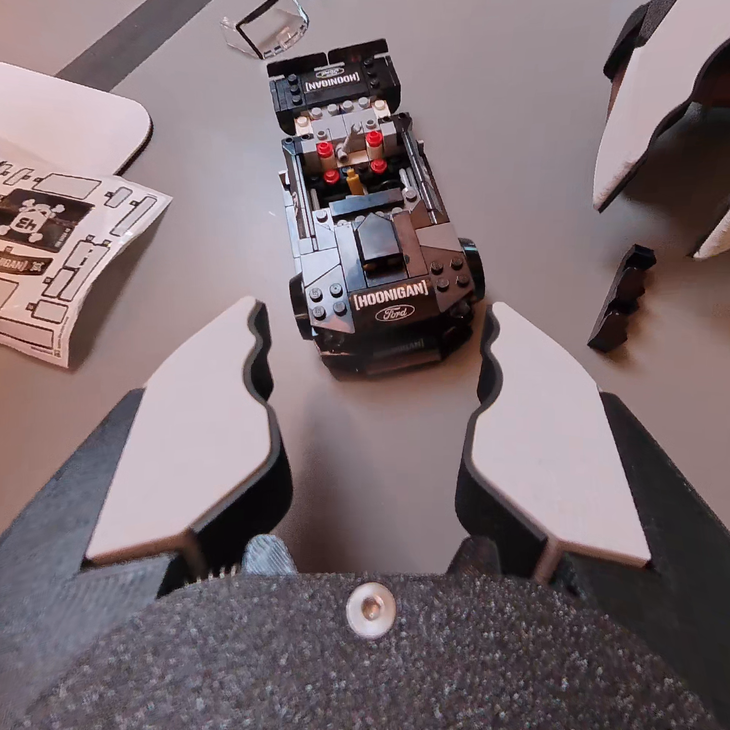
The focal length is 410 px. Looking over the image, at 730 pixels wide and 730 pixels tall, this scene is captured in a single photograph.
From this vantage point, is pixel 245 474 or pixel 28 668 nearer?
pixel 28 668

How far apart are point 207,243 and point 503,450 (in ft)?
0.601

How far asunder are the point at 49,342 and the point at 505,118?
0.252m

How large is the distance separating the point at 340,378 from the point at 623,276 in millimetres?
124

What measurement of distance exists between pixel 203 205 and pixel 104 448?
0.173 meters

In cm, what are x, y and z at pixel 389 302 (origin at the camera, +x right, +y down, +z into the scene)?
(0.9, -2.4, 15.0)

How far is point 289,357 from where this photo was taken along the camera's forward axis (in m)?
0.179

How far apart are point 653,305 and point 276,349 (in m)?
0.165

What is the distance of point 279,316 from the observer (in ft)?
0.611

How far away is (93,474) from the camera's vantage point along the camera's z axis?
73mm

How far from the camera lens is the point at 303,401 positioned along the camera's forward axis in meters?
0.172

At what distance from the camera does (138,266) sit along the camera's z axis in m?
0.203

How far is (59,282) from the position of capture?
0.618 feet

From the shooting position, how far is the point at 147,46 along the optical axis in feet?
0.869

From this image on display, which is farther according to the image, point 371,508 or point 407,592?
point 371,508

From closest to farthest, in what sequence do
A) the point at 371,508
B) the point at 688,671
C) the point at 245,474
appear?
the point at 688,671, the point at 245,474, the point at 371,508

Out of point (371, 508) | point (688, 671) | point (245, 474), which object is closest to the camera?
point (688, 671)

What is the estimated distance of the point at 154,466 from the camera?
0.242ft

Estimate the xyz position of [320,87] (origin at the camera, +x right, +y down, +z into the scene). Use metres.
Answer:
(-0.023, -0.142, 0.196)

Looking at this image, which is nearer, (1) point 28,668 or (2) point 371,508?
(1) point 28,668

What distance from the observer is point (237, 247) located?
0.201 metres

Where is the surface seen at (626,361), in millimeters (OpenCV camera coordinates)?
(107, -2, 162)

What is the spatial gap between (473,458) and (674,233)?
0.590ft
